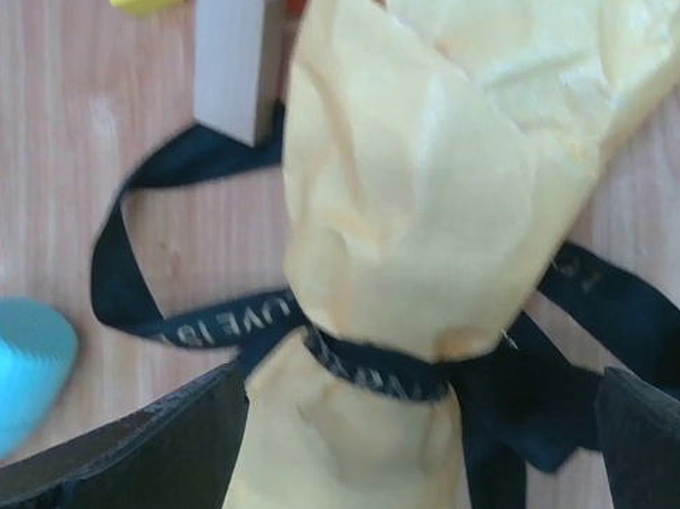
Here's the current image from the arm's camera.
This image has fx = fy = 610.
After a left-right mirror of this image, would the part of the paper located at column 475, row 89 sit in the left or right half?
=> left
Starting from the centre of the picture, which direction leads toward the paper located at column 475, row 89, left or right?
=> right
